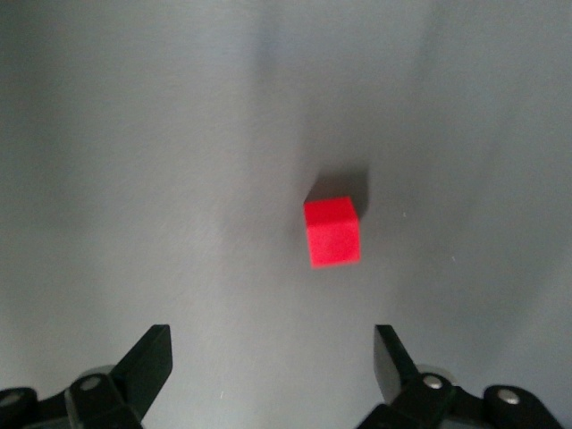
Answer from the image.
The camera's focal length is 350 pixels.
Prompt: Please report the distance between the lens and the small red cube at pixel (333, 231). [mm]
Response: 235

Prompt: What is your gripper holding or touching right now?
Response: Nothing

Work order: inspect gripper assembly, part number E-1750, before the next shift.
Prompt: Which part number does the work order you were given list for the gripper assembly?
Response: The work order lists part number E-1750.

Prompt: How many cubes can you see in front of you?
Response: One cube

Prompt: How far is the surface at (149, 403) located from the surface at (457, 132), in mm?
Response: 241

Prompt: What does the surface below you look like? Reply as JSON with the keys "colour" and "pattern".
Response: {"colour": "grey", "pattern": "plain"}

